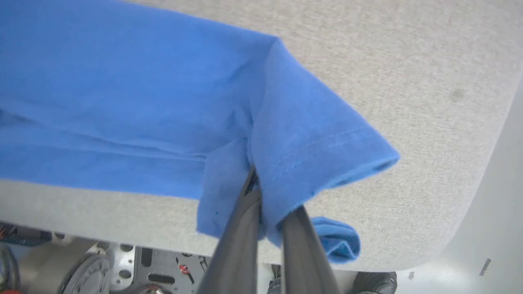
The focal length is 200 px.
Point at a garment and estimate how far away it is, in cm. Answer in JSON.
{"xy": [158, 98], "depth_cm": 14.8}
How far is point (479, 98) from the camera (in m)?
0.184
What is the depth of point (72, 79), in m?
0.137
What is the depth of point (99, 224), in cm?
18.7
